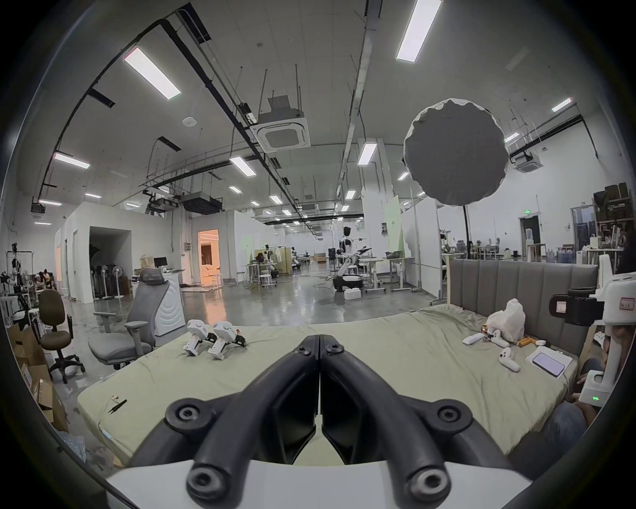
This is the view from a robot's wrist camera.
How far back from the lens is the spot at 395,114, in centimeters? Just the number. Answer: 420.5
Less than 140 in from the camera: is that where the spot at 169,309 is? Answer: Yes
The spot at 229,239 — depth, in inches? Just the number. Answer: 257.5
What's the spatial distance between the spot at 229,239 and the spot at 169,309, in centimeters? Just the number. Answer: 488.1
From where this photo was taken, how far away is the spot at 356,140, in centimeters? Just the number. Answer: 566.3
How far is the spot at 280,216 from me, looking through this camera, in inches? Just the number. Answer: 298.6
